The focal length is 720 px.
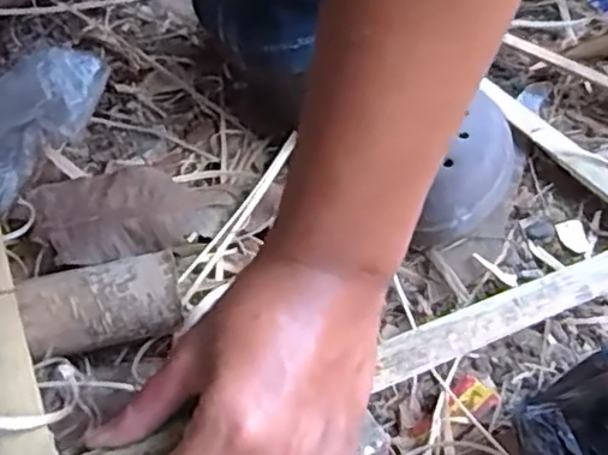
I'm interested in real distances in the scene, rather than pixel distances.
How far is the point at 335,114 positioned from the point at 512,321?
0.514 feet

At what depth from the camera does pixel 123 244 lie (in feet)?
1.44

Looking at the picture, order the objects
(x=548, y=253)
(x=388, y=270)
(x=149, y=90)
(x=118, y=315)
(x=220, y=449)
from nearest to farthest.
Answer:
(x=220, y=449) < (x=388, y=270) < (x=118, y=315) < (x=548, y=253) < (x=149, y=90)

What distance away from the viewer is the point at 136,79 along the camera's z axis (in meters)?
0.56

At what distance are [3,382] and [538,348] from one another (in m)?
0.28

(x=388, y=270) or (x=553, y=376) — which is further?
(x=553, y=376)

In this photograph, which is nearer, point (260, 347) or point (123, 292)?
point (260, 347)

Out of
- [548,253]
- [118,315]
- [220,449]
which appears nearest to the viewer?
[220,449]

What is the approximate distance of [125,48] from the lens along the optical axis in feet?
1.86

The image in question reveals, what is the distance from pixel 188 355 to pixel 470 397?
0.543 feet

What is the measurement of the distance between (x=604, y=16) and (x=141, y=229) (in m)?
0.40

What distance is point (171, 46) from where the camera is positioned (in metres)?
0.59

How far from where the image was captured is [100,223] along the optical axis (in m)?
0.44

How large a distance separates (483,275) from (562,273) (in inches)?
2.69

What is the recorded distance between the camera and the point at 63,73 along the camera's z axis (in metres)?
0.48

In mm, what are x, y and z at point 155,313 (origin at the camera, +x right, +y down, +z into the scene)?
(-79, 47, 389)

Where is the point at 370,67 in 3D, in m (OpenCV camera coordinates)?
(0.022, -0.052, 0.238)

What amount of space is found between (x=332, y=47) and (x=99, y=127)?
30.7cm

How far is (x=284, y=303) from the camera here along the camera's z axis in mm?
278

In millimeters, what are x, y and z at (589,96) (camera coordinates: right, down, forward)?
(212, -97, 520)

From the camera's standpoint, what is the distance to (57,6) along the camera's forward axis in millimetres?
593

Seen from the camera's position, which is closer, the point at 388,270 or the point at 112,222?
the point at 388,270

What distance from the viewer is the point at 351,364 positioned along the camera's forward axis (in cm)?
29.3
